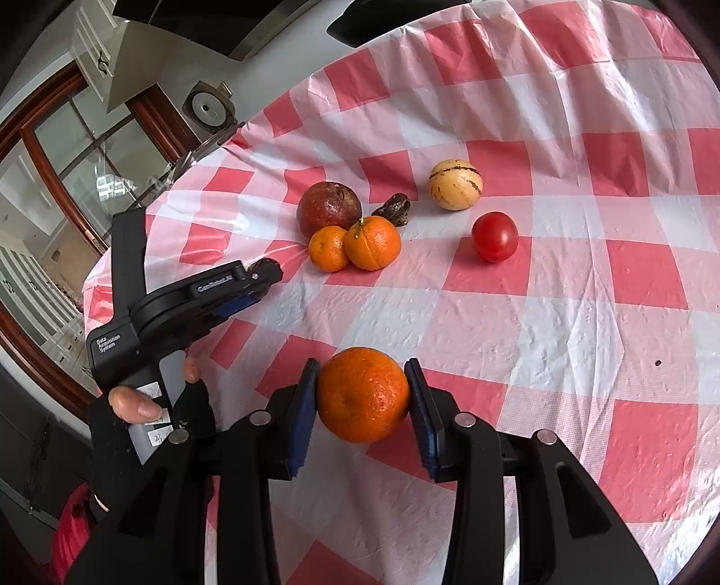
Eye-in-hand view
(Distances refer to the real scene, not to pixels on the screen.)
Measured point to point, the spot at (517,209) and the spot at (268,156) are 30.6 cm apart.
Seen from the camera, the spot at (268,156) lies at a depth of 32.4 cm.
Of the two, the spot at (134,416) and the spot at (168,120), the farther is the spot at (168,120).
The nearer to the camera, of the spot at (462,402) and the spot at (497,157), is the spot at (462,402).
